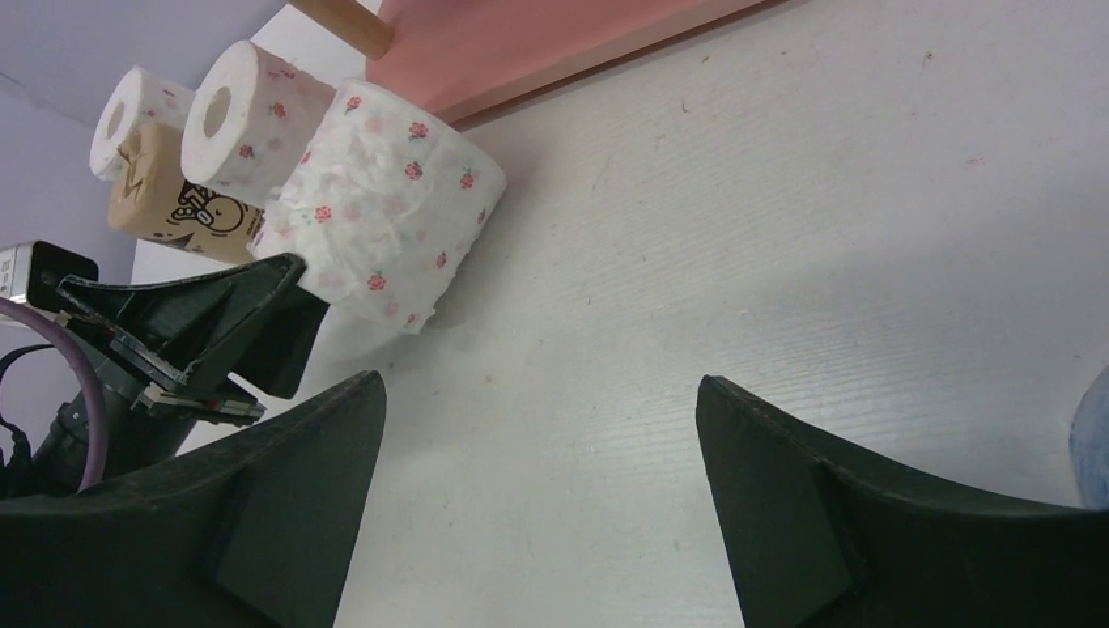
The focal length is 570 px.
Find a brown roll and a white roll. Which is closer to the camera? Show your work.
Brown roll: at (171, 212), depth ≈ 48.1 cm
White roll: at (259, 107), depth ≈ 37.8 cm
Compare the depths: 37.8 < 48.1
Closer to the camera: white roll
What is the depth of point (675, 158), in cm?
30.4
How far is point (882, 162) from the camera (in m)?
0.243
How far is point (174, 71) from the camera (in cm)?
75.4
